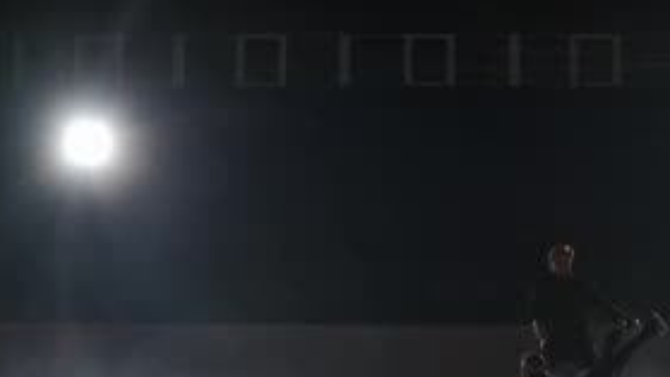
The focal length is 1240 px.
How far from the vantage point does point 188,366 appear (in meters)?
18.8

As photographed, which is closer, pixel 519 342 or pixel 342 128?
pixel 519 342

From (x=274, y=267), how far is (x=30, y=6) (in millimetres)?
6345

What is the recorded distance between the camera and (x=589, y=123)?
2054 centimetres

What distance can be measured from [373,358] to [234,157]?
4.78 metres

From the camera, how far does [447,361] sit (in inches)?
714

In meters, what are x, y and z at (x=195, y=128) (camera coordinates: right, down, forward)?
(-2.31, -1.00, 21.32)

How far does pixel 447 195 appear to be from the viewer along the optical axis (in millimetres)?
20783

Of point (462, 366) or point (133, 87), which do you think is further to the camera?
point (133, 87)

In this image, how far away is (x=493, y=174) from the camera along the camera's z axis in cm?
2067

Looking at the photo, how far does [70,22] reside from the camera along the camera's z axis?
72.5 feet

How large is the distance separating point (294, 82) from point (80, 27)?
3.81 metres

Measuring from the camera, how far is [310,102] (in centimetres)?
2133

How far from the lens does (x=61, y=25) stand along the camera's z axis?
22123 mm

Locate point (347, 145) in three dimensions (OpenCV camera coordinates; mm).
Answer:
(212, -726, 21114)

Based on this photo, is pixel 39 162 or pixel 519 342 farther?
pixel 39 162

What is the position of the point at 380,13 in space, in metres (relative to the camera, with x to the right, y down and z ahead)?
(0.78, -2.96, 21.24)

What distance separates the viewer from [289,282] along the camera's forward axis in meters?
20.7

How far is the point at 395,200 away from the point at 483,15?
3471 mm

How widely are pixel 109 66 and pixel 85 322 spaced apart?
4.43 meters

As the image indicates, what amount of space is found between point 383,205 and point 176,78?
414 centimetres
